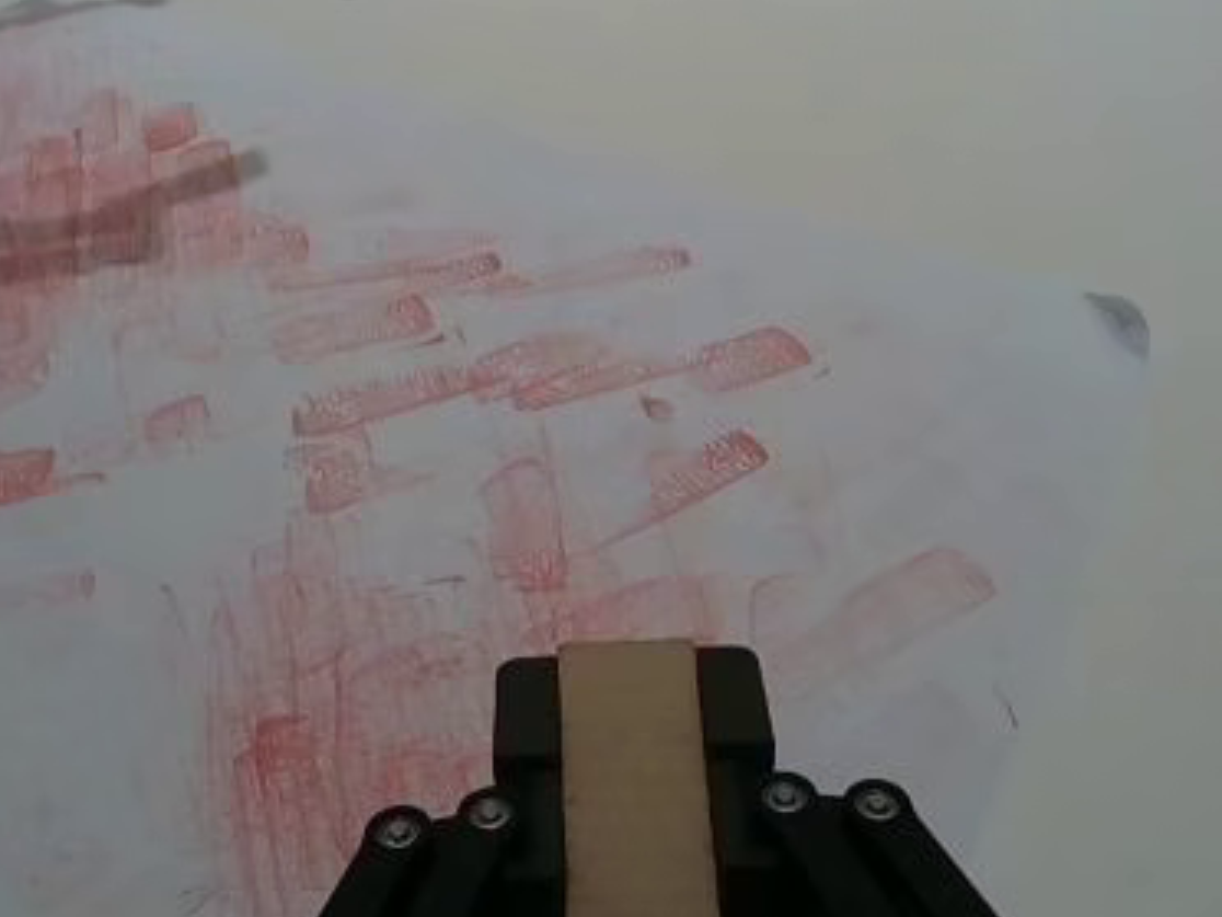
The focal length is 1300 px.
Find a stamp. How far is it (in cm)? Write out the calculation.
Location: (635, 803)
Edge pixels: (563, 803), (708, 797)
Size in pixels = sqrt((708 - 563)^2 + (803 - 797)^2) = 145 px
Physical size ≈ 1.6 cm
Distance = focal length * physical size / size in pixels = 1300 * 1.6 / 145 = 14.3 cm
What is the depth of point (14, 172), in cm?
28.4
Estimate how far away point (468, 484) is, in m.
0.223
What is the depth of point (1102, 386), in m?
0.235
